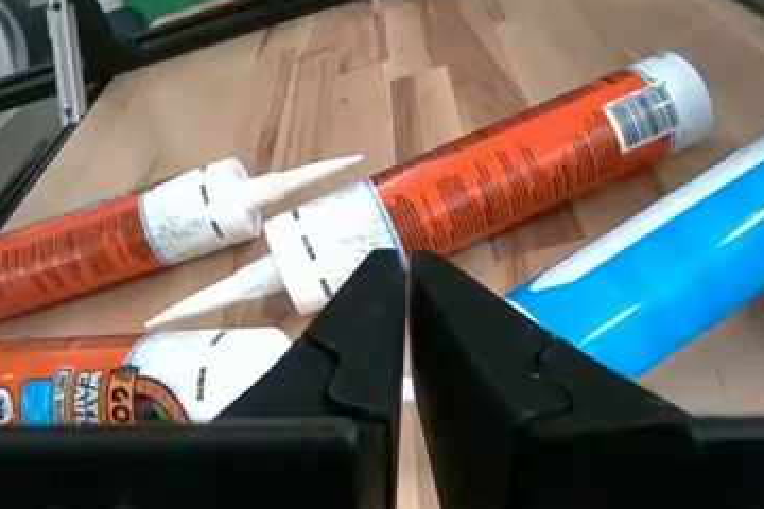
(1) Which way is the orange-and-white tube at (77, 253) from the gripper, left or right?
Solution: Left
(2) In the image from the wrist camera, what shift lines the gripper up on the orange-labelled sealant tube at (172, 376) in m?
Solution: Left by 0.078 m, down by 0.117 m
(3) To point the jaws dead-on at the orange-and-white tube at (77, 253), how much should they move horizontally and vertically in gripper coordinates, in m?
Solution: Left by 0.166 m, down by 0.135 m
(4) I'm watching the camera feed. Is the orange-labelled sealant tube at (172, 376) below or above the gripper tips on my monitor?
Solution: Below
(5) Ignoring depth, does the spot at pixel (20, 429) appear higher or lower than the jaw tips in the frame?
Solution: Lower
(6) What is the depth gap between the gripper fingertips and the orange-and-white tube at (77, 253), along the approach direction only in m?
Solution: 0.257 m
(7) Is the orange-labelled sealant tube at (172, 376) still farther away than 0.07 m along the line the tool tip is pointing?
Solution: Yep
